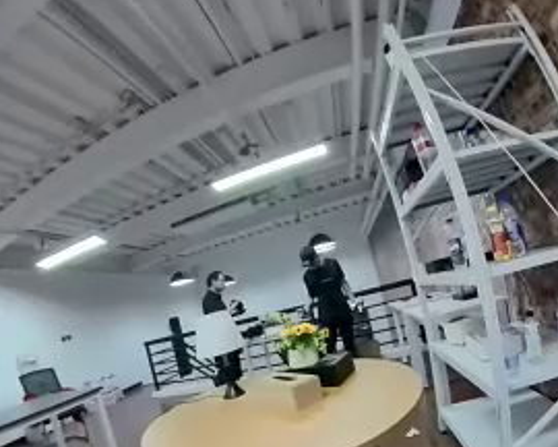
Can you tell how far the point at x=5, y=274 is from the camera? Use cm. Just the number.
351.7

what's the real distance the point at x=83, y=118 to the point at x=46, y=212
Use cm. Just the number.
110.7

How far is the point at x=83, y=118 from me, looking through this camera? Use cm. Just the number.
231.9

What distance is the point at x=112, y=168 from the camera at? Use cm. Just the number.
255.6

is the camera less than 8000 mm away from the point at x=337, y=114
Yes

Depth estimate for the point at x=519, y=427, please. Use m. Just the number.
1.107

